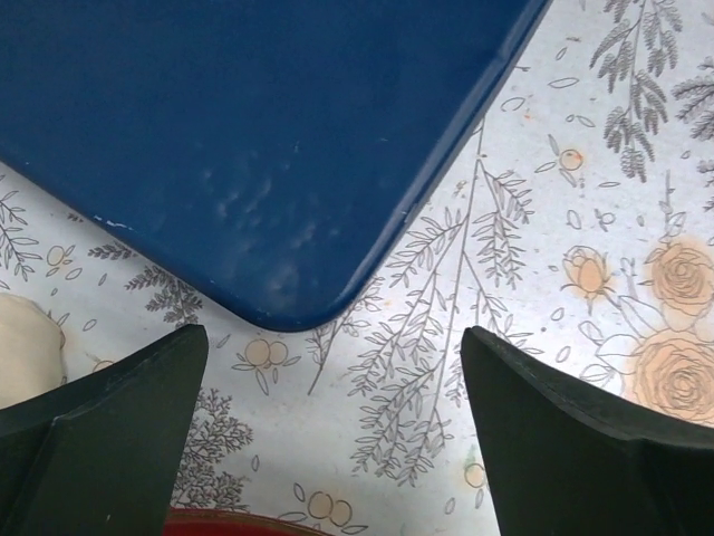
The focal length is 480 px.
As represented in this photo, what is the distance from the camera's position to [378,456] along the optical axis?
0.583 feet

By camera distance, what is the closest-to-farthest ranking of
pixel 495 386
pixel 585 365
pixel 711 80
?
pixel 495 386, pixel 585 365, pixel 711 80

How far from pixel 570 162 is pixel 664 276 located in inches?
2.31

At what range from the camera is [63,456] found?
7.1cm

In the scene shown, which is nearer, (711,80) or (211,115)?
(211,115)

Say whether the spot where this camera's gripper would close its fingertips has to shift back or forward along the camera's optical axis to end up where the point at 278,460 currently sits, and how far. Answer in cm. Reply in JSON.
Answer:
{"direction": "forward", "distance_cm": 2.7}

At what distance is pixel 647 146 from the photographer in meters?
0.203

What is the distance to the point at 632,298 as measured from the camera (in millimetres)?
192

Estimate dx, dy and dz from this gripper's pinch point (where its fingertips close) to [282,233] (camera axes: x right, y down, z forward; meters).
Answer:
(-0.014, -0.030, -0.014)

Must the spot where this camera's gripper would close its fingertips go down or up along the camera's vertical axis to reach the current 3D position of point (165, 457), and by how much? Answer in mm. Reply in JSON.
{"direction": "down", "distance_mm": 25}

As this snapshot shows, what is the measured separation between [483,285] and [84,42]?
16.2 centimetres

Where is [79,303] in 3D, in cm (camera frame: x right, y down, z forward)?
(-10.9, 1.4, 18.3)

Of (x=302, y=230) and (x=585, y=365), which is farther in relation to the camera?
(x=585, y=365)

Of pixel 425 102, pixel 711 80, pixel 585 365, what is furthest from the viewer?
pixel 711 80

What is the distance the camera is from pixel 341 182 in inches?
5.40

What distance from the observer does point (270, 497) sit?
0.174 metres

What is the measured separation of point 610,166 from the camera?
0.660 ft

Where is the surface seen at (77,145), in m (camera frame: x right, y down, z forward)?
(-0.085, -0.037, 0.141)

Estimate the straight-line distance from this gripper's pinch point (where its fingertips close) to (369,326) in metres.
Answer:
0.039

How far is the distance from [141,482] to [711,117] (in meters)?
0.249

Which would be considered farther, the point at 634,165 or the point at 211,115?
the point at 634,165

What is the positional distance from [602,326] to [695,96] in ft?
0.359

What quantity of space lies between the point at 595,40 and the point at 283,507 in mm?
231

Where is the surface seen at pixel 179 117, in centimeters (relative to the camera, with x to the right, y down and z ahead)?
(-5.4, -4.5, 14.2)

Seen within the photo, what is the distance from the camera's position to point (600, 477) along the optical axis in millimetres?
72

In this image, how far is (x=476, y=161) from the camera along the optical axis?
0.655ft

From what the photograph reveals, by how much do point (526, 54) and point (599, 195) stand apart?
0.226 feet
